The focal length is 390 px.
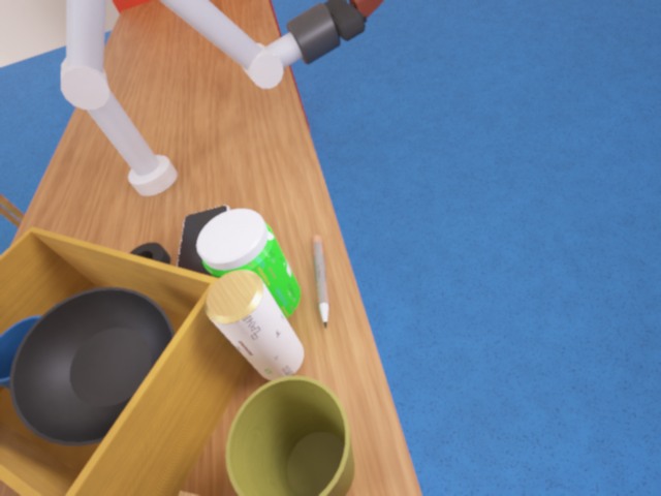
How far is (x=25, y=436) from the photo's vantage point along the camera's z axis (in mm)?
436

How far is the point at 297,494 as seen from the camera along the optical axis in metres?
0.341

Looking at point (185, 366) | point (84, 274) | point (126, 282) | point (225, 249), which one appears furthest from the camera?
point (84, 274)

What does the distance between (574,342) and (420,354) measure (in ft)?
1.378

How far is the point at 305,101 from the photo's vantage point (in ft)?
7.362

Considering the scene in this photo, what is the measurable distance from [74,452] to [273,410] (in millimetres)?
249

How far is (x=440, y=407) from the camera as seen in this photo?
1060mm

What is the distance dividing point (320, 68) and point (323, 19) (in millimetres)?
1967

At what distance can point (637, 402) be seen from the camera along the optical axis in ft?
3.174

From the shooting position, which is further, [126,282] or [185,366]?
[126,282]

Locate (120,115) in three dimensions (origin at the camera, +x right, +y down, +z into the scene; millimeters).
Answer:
(-317, -200, 593)

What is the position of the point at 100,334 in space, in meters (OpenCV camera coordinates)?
(-0.235, 0.088, 0.401)

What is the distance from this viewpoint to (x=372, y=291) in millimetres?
1339

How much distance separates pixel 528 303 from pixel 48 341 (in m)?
1.195

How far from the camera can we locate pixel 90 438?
336mm

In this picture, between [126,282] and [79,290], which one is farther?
[79,290]

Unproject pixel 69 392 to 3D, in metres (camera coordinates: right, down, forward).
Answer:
(-0.249, 0.138, 0.375)

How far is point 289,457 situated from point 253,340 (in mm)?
117

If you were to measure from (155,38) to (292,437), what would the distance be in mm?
1286

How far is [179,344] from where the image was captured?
330 millimetres

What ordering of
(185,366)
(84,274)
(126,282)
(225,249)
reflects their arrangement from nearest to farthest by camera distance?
(185,366) < (225,249) < (126,282) < (84,274)

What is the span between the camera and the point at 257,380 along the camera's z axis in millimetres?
420
